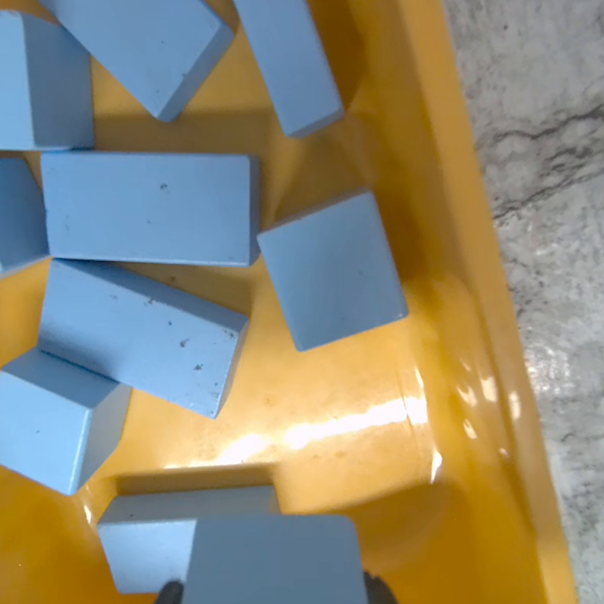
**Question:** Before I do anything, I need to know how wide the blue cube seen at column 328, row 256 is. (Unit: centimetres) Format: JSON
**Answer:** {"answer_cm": 2.9}

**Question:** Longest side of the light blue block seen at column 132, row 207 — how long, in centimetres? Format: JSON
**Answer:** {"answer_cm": 6.1}

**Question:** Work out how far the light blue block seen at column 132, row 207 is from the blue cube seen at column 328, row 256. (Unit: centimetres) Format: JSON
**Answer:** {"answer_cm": 5.7}

